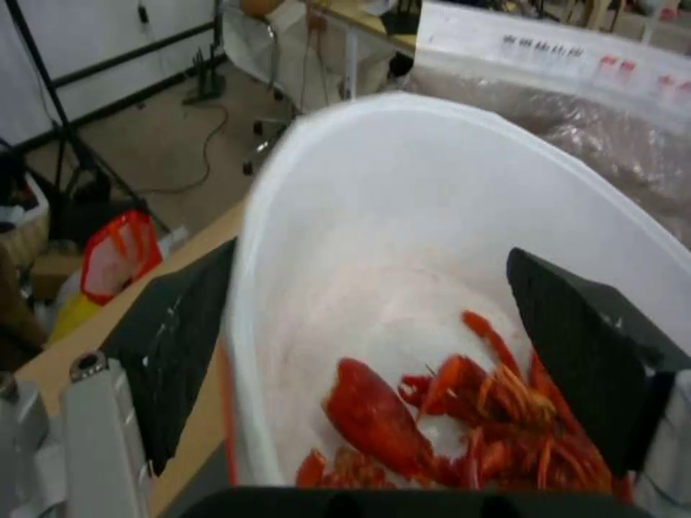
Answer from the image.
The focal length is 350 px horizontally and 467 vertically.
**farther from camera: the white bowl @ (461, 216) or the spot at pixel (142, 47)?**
the spot at pixel (142, 47)

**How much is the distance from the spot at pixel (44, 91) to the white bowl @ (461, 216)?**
2.78 metres

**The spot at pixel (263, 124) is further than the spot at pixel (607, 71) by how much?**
2.12 metres

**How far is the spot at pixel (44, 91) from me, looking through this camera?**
2.10 metres

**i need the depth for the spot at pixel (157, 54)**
2.52 metres

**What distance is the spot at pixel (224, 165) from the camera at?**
2.15 metres

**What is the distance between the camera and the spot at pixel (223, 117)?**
2.47 metres

